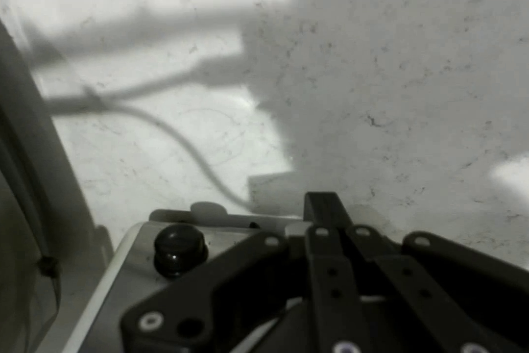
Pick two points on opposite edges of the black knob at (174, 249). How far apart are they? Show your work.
True size ≈ 2.8 cm
Opposite edges: (153, 257), (204, 240)
Size in the image = √((204 - 153)² + (257 - 240)²) = 54 px
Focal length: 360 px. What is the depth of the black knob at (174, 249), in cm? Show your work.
Depth = focal length × true size / size in the image = 360 × 2.8 / 54 = 18.7 cm
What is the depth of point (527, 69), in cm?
16.4
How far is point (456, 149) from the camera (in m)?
0.194
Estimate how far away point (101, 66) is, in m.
0.189
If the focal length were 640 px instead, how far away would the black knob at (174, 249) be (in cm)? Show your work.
Depth = focal length × true size / size in the image = 640 × 2.8 / 54 = 33.2 cm
